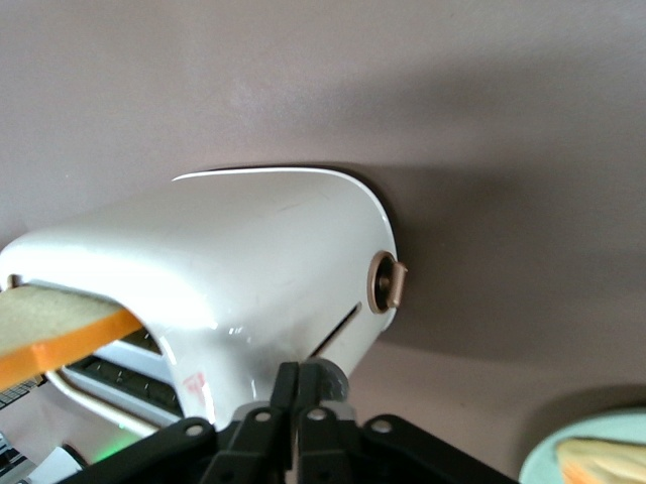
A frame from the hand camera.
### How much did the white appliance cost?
I can't tell its price from the photo.

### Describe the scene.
A glossy white appliance with a copper-coloured knob sits on a plain greyish-brown surface, with the black gripper in front of it. A piece that looks like bread with an orange edge is at the left, and part of a pale green plate with food on it shows in the lower right corner.

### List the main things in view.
White toaster, bread-like slice, black gripper, pale green plate with food

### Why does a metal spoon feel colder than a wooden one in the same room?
Metal conducts heat away from your hand faster than wood does.

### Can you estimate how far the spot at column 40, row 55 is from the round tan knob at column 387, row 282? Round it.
43 centimeters.

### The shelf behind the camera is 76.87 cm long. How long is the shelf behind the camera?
76.87 cm

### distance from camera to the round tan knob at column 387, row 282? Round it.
24 centimeters.

